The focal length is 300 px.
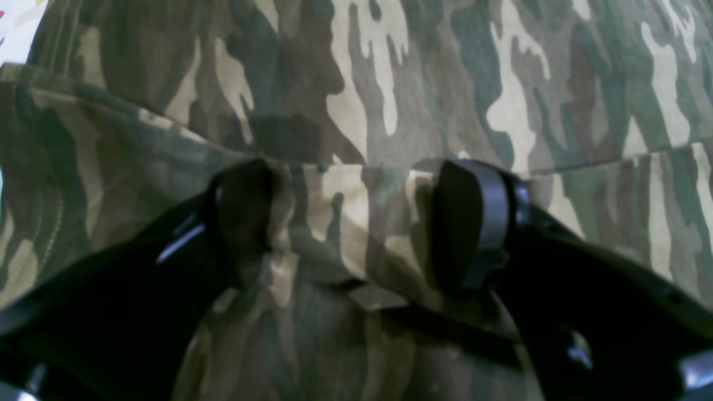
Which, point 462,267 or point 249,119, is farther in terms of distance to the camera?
point 249,119

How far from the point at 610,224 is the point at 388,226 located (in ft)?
0.277

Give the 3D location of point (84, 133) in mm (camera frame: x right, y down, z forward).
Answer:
(-90, -23, 97)

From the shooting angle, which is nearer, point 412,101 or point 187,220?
point 187,220

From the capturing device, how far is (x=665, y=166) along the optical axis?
4.54 inches

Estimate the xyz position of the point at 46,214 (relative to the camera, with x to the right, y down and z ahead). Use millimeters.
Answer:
(-100, 3, 94)

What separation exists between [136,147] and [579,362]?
0.438 feet

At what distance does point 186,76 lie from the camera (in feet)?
0.384

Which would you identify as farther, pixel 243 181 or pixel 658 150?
pixel 658 150

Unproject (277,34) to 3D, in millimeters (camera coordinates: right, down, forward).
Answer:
(-33, -66, 118)

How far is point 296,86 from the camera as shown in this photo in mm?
116

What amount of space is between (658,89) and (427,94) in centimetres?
9.3

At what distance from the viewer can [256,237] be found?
0.091m

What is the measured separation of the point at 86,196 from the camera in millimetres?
96

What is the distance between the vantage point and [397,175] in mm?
109

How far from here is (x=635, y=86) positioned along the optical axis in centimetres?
11.9

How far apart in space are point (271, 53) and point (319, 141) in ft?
0.132

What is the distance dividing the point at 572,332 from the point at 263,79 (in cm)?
12.4

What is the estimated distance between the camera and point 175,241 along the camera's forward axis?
0.066m

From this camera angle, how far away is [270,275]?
0.094m

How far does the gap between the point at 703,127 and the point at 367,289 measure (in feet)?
0.487
